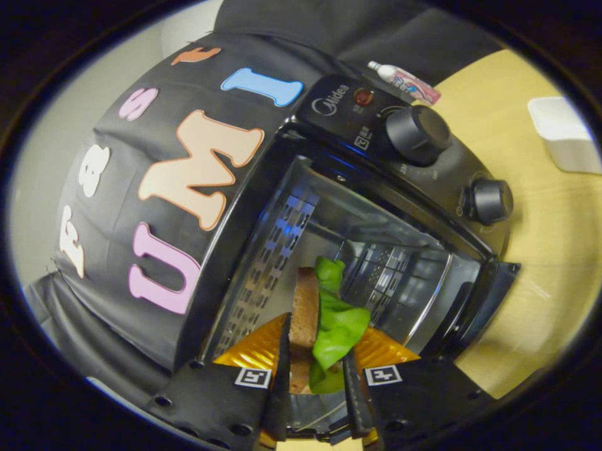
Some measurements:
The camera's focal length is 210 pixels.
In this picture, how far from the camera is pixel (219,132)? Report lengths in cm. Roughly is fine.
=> Somewhere near 55 centimetres.
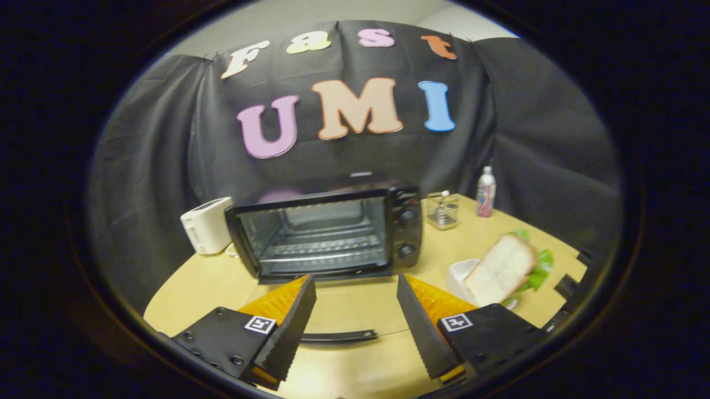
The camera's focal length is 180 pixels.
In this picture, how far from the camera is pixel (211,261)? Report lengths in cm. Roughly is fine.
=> Somewhere near 41 centimetres.
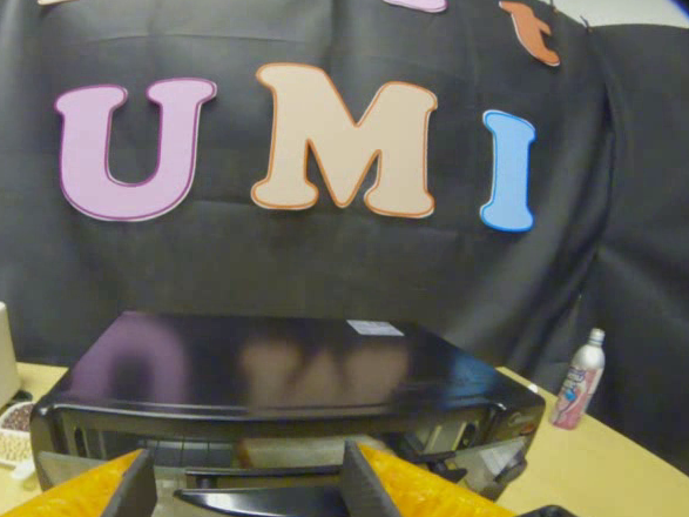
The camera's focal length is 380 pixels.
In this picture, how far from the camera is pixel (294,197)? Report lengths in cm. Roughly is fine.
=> Somewhere near 67 centimetres.
